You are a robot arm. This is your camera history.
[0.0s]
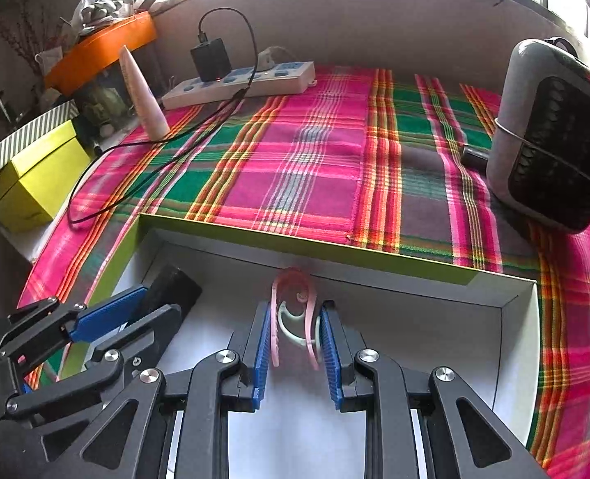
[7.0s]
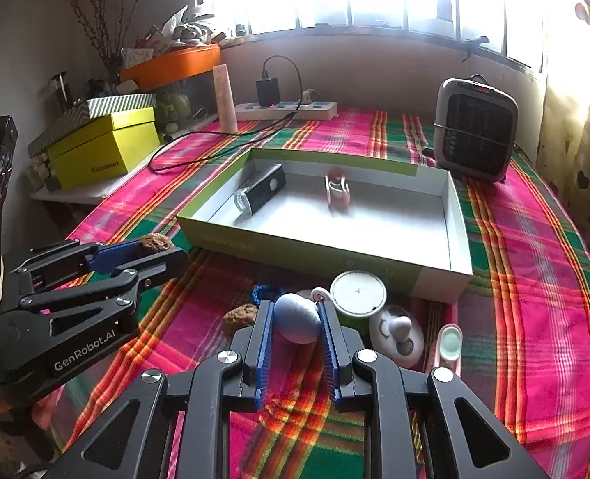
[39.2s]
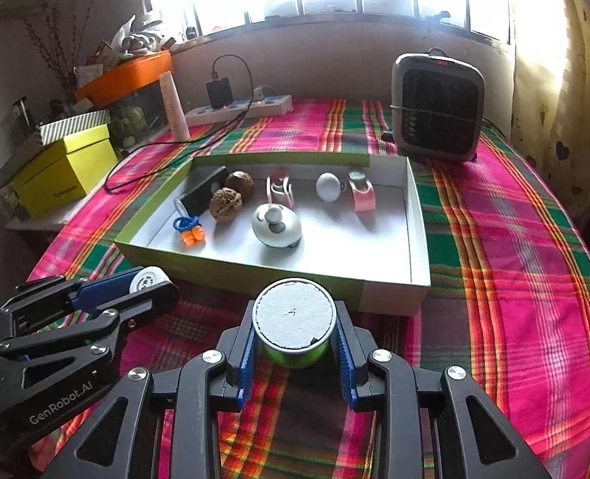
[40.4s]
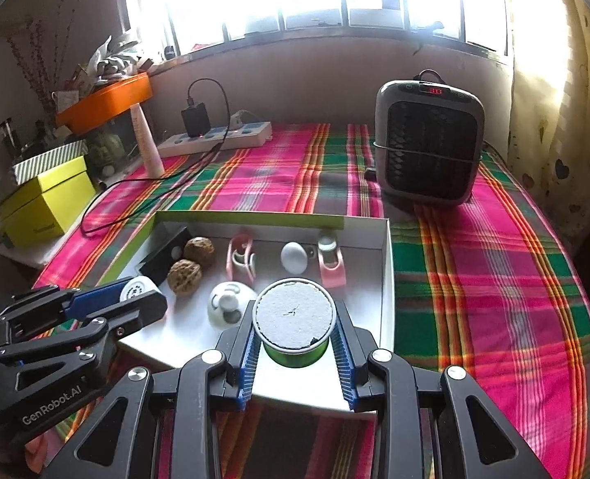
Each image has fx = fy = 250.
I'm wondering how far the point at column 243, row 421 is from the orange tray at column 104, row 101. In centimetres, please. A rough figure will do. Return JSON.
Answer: {"answer_cm": 62}
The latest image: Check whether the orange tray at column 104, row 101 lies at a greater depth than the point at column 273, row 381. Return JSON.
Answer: {"answer": true}
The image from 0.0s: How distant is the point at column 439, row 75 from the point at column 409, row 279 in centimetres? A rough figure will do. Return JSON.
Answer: {"answer_cm": 39}
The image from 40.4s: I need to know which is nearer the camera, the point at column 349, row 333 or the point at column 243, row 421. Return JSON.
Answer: {"answer": "point at column 349, row 333"}
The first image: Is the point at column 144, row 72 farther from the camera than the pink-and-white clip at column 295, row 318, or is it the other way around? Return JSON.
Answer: {"answer": "point at column 144, row 72"}
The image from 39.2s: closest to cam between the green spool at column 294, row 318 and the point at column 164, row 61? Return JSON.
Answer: {"answer": "green spool at column 294, row 318"}
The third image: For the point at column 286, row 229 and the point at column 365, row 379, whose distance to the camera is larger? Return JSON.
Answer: {"answer": "point at column 286, row 229"}
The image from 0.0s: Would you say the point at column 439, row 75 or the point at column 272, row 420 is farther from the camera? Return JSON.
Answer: {"answer": "point at column 439, row 75"}
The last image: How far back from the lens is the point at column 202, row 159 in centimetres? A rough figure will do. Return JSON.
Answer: {"answer_cm": 43}
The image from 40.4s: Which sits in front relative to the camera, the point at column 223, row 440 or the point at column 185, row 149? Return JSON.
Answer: {"answer": "point at column 223, row 440"}
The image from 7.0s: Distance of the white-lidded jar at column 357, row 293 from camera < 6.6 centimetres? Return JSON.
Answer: {"answer": false}
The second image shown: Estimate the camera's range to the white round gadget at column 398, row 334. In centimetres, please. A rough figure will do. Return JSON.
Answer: {"answer_cm": 13}
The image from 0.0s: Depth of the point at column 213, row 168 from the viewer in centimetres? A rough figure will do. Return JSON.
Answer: {"answer_cm": 22}
